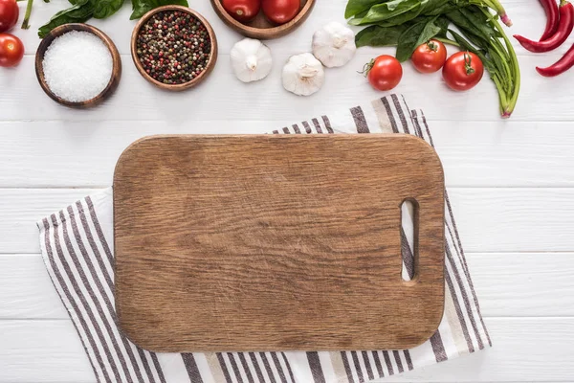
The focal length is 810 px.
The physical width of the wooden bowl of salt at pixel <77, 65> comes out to 0.095m.
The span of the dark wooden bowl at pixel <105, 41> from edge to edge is 0.096m.
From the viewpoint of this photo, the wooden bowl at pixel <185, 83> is 0.864m away.
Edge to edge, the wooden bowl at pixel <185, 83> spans 0.094m.
